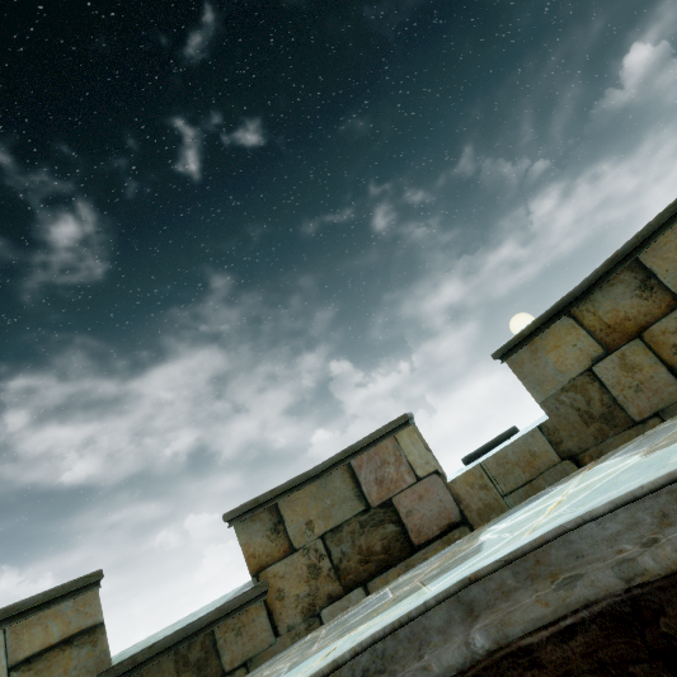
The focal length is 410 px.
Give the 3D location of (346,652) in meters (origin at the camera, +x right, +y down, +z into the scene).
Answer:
(0.04, 1.38, 1.81)

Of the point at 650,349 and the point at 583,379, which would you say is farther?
the point at 583,379

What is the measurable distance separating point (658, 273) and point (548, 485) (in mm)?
2276

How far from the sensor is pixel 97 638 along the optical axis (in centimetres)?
376

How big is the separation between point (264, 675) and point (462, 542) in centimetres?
196

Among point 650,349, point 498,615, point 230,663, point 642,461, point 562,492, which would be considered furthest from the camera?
point 230,663

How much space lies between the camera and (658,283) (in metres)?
3.52

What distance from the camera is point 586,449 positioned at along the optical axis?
3956 mm

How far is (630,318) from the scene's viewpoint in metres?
3.72

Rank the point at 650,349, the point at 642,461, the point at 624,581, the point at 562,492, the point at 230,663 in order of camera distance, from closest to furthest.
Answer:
1. the point at 624,581
2. the point at 642,461
3. the point at 562,492
4. the point at 650,349
5. the point at 230,663

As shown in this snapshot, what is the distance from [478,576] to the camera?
1800 mm

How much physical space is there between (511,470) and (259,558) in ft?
9.35

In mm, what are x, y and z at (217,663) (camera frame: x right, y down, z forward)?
(-1121, 3048, 3912)

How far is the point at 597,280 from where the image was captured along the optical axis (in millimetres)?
3858

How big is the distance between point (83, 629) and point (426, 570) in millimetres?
3085

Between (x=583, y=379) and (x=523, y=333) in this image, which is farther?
(x=523, y=333)

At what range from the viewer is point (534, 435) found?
4.23 m

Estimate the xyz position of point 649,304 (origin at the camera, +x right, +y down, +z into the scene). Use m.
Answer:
(2.84, -0.31, 3.59)

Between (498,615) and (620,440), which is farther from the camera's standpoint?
(620,440)

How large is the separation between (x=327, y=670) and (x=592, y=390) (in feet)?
11.4

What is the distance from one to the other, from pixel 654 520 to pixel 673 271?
2920 mm

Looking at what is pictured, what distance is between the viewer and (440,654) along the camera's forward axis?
1.69m

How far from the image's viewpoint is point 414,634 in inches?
71.1
